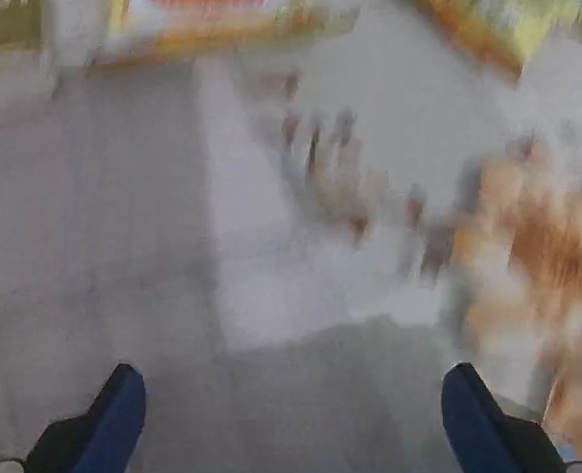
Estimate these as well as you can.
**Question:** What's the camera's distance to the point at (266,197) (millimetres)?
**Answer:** Close to 157 mm.

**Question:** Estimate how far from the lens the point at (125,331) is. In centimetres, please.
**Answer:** Its depth is about 13.0 cm.

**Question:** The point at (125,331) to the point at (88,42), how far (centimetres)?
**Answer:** My estimate is 11.3 cm.

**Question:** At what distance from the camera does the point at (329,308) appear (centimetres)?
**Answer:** Approximately 14.3 cm.

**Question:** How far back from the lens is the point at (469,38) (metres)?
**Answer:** 0.209 m from the camera.

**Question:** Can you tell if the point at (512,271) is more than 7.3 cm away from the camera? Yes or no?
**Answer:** yes

